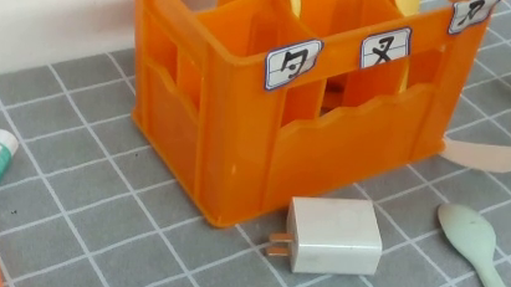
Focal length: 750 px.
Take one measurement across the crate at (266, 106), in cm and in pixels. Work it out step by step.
Real span ≈ 23.7 cm
Opposite edges: (137, 92), (481, 36)
Span in pixels = √((481 - 137)² + (92 - 36)²) = 349 px
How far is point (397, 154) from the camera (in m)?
0.550
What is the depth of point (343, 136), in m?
0.501
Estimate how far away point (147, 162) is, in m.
0.538
